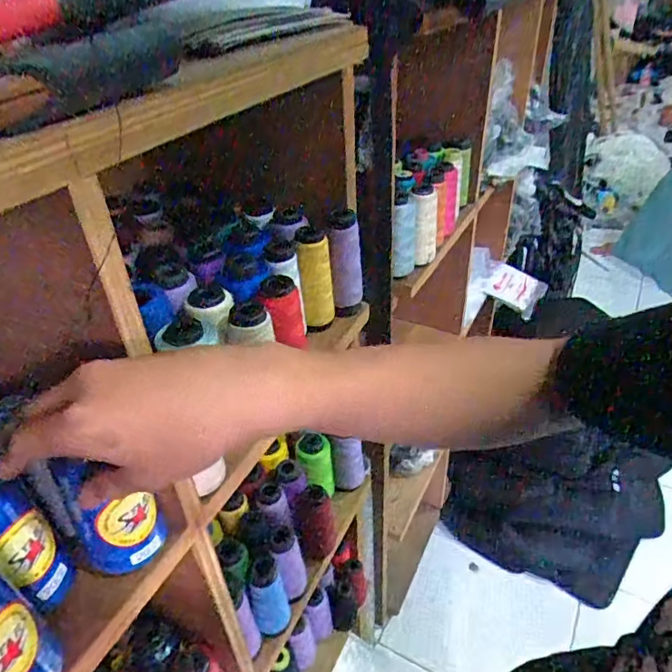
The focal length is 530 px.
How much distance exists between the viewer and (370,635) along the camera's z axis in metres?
1.230

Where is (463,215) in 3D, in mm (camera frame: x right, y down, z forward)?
(222, -209, 921)

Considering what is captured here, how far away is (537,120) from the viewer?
1177mm

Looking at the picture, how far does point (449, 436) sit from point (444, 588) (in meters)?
1.164

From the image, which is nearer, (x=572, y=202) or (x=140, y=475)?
(x=140, y=475)

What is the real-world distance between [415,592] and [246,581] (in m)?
0.871

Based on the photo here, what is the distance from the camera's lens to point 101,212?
25.7 cm

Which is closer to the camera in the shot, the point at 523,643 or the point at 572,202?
the point at 523,643

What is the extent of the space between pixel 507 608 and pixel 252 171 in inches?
50.83

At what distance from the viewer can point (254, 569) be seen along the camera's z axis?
1.948 ft

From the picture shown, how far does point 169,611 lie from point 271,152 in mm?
477

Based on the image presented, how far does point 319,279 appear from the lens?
1.828ft

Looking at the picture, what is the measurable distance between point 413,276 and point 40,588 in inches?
22.47

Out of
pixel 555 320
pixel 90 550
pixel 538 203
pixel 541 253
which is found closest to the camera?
pixel 90 550

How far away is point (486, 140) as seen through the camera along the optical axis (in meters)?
1.073

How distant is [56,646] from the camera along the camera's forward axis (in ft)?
1.072

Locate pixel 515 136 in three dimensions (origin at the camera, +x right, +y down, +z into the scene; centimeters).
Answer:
(38.3, -42.6, 113.1)

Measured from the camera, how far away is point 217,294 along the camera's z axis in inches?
17.44

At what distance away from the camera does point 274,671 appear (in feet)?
2.520

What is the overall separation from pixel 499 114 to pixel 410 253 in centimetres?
48.2

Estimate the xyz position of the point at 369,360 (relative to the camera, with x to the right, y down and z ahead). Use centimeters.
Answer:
(1.9, 1.5, 31.1)

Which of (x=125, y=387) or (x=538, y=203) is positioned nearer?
(x=125, y=387)

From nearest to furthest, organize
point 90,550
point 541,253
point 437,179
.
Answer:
point 90,550 < point 437,179 < point 541,253
